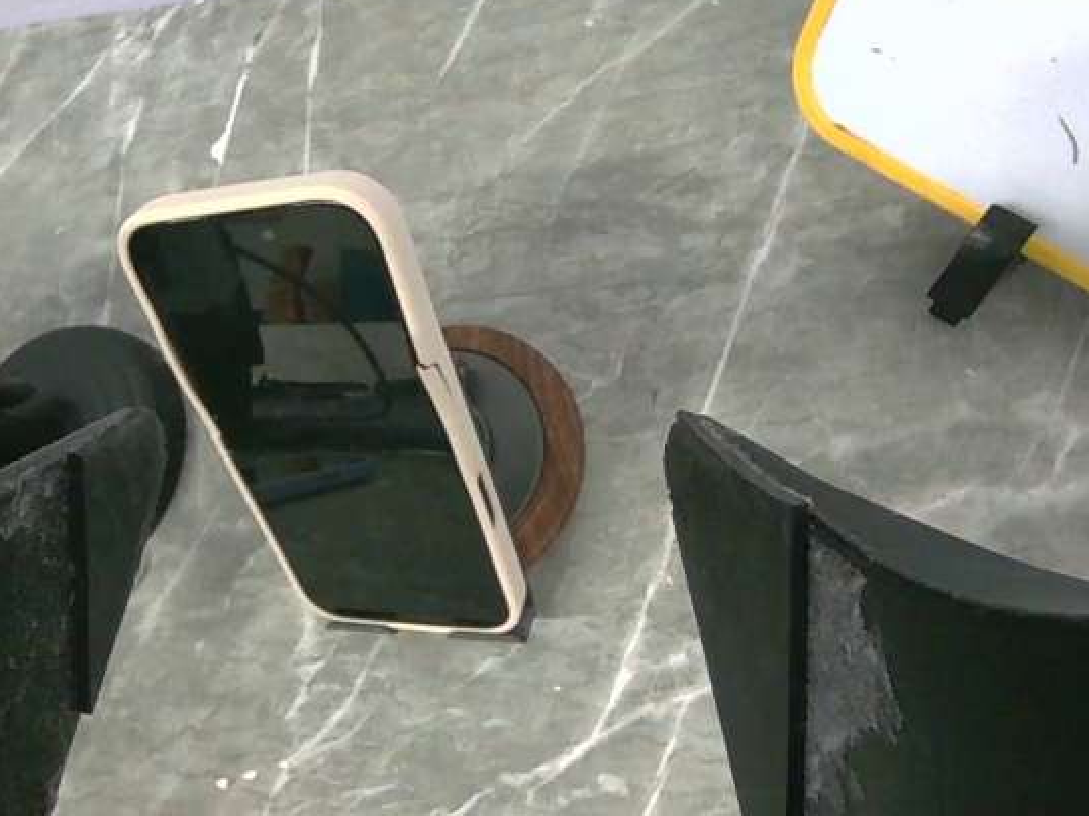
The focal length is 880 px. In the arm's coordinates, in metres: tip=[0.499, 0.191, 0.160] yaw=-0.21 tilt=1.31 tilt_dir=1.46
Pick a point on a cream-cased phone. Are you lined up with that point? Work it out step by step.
Cream-cased phone: at (328, 402)
Going straight down, the gripper lands at: (591, 570)
Offset right in the image ≈ -0.049 m
Offset up in the image ≈ 0.032 m
Image right, in the arm's axes = (cos(yaw), sin(yaw)) = (cos(-0.21), sin(-0.21)) = (0.978, -0.208)
Image up, in the arm's axes = (-sin(yaw), cos(yaw)) = (0.208, 0.978)
Move = offset right · image right + offset up · image up = -0.049 · (0.978, -0.208) + 0.032 · (0.208, 0.978) = (-0.041, 0.041) m
Target = tip + move = (0.499, 0.191) + (-0.041, 0.041) = (0.458, 0.232) m
Length of the move = √((-0.041)² + 0.041²) = 0.058 m
Lined up (within 0.02 m)? 0.058 ≥ 0.02, so no
